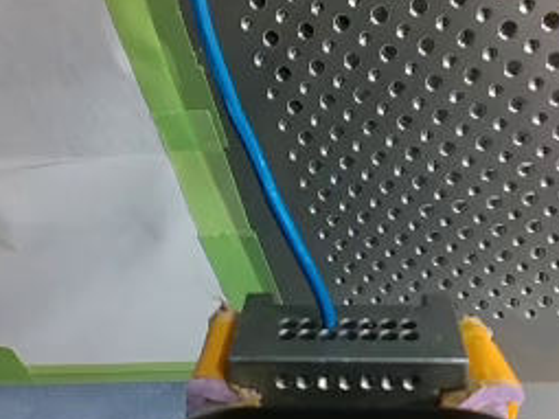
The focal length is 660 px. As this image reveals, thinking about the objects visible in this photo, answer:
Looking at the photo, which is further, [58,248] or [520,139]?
[58,248]

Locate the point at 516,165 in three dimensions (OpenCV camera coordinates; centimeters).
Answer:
(13.2, -2.5, 35.9)

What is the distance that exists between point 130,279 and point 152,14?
0.217 meters

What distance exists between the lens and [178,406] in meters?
0.680

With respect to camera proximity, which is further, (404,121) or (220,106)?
(220,106)

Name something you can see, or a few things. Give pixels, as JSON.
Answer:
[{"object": "connector", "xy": [349, 360]}, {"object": "blue cable", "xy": [246, 132]}]

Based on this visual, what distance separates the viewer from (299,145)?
1.286ft

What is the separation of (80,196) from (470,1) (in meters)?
0.297

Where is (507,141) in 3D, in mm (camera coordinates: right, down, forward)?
(124, -37, 352)

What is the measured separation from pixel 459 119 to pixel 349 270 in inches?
5.36

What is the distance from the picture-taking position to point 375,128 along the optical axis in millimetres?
373

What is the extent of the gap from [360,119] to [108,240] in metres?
0.223

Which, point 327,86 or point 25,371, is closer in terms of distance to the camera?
point 327,86

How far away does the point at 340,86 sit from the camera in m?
0.363

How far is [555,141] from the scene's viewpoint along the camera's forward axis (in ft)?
1.127

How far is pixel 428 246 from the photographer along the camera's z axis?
1.341 ft

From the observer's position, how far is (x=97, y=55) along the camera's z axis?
1.310ft

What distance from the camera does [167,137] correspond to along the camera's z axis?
1.367 feet
